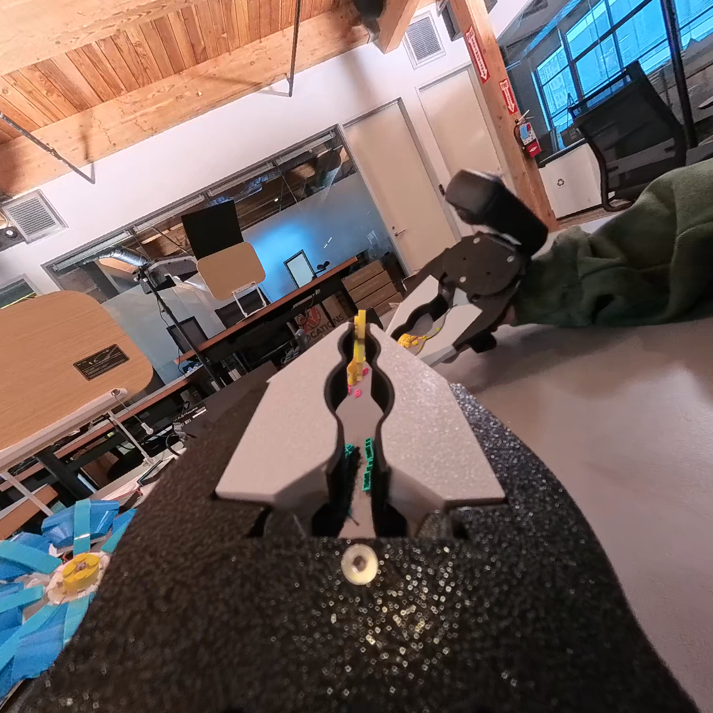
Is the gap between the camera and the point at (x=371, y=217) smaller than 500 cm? yes
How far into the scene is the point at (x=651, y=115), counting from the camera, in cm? 141.0 cm
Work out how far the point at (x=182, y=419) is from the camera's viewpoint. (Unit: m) 0.665 m
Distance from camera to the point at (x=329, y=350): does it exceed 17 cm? no
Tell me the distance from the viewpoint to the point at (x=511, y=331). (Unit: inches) 13.9 in
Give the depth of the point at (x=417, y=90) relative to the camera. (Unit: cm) 395.4 cm
